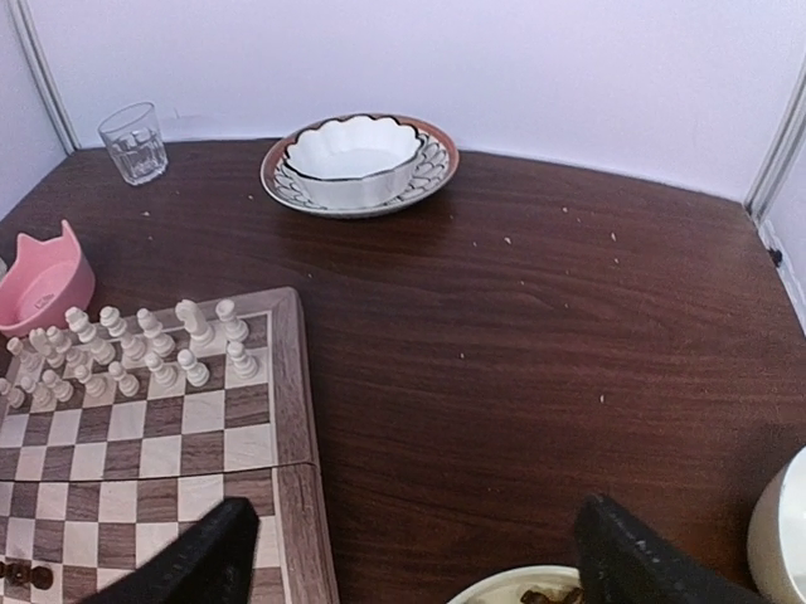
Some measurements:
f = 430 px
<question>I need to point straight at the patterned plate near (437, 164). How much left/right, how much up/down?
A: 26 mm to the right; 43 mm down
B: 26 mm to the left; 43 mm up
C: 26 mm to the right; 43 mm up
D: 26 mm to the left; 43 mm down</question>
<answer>C</answer>
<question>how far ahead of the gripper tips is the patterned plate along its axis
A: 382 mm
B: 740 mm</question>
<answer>A</answer>
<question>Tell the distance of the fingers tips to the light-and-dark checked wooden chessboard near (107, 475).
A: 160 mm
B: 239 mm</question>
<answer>B</answer>
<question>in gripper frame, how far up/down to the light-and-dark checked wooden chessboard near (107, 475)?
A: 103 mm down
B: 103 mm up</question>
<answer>A</answer>
